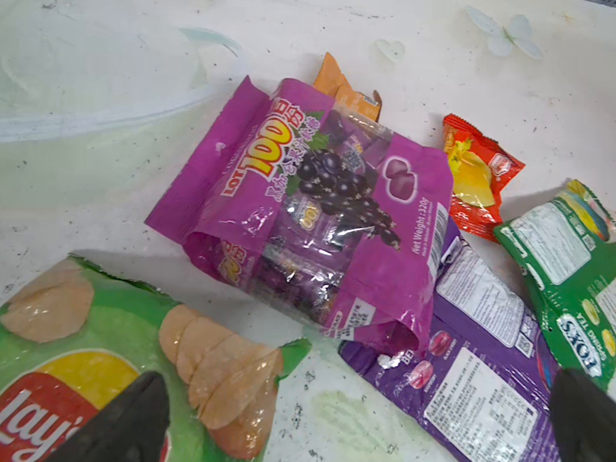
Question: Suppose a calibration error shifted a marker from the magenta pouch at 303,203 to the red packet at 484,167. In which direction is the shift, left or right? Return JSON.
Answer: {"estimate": "right"}

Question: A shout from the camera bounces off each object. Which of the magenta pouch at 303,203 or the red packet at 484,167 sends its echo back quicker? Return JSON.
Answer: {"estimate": "the magenta pouch"}

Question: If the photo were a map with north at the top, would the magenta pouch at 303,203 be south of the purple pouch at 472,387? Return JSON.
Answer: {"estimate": "no"}

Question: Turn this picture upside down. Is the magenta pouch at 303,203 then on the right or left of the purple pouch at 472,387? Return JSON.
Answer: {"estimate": "right"}

